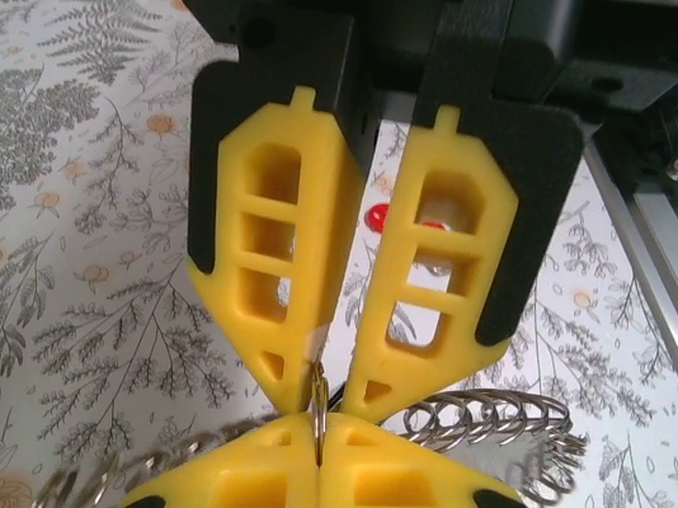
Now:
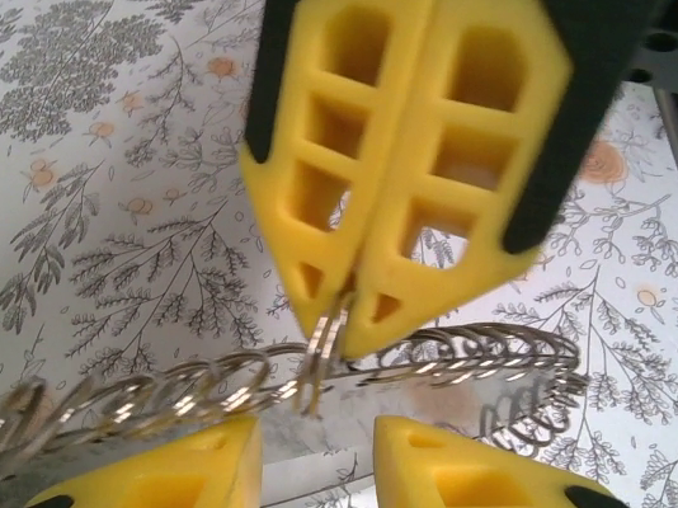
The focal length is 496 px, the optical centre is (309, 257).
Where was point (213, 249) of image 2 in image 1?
[175, 308]
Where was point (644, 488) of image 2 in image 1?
[602, 479]
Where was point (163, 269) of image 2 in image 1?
[127, 335]
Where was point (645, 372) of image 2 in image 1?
[589, 370]
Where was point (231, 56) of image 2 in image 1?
[169, 112]
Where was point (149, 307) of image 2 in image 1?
[118, 376]
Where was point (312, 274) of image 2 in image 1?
[275, 360]
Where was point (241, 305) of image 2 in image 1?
[210, 360]
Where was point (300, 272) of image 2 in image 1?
[263, 359]
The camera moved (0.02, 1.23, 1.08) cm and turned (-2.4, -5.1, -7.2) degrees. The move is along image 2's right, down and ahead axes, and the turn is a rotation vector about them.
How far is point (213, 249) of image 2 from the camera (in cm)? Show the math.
In image 1: (175, 308)
Lens distortion: small
Without the rotation = (175, 308) rotated by (2.4, 5.1, 7.2) degrees = (218, 272)
Shift in y = 272 - 249 = 23 px
Pixels from centre = 272 - 257 = 15 px
Depth = (focal length × move down - pixels from centre × move ahead) / shift = (496 × 1.23 - 15 × 1.08) / 23 = (610.08 - 16.2) / 23 = 593.88 / 23 = 25.8 cm
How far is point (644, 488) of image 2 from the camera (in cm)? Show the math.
In image 1: (602, 479)
Lens distortion: small
Without the rotation = (602, 479) rotated by (2.4, 5.1, 7.2) degrees = (627, 505)
Shift in x = 627 - 644 = -17 px
Pixels from centre = 627 - 309 = 318 px
Depth = (focal length × move right - pixels from centre × move ahead) / shift = (496 × 0.02 - 318 × 1.08) / (-17) = (9.92 - 343.44) / (-17) = -333.52 / (-17) = 19.6 cm
